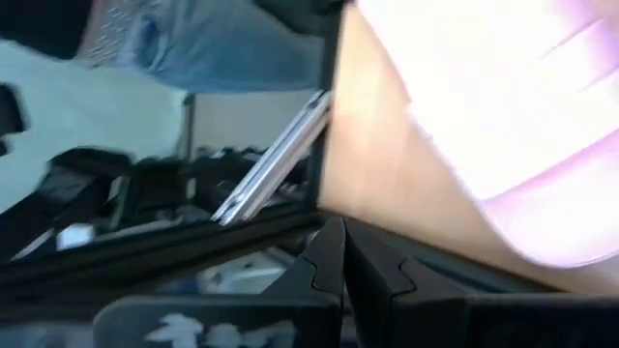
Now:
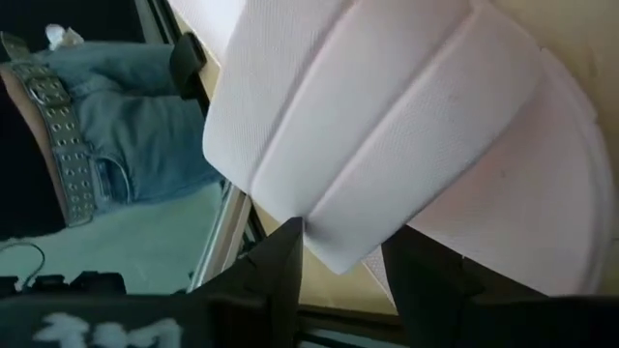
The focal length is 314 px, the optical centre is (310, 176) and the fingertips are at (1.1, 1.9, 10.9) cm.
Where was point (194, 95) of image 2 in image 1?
[331, 13]
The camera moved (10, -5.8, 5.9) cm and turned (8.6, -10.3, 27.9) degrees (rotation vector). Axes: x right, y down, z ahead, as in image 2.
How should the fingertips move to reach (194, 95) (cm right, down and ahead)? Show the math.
Same point in image 1: (331, 13)
Lens distortion: small
With the camera's turn undone = (331, 13) rotated by (-8.6, 10.3, -27.9) degrees = (319, 62)
Parallax in x = 319 - 194 = 125 px
Pixels from centre = 319 - 310 = 9 px
Depth = (focal length * move right - pixels from centre * move ahead) / parallax = (314 * 10 - 9 * 5.9) / 125 = (3140 - 53.1) / 125 = 3086.9 / 125 = 24.7 cm
Right of the camera = (x - centre x) * depth / focal length = (194 - 310) * 24.7 / 314 = -9.1 cm
Down from the camera = (y - centre y) * depth / focal length = (95 - 176) * 24.7 / 314 = -6.4 cm
Offset = (right, down, depth) - fingertips = (-9.1, -6.4, 24.7) - (1.1, 1.9, 10.9) = (-10.2, -8.3, 13.8) cm
Would closing now pinch that exact spot? no
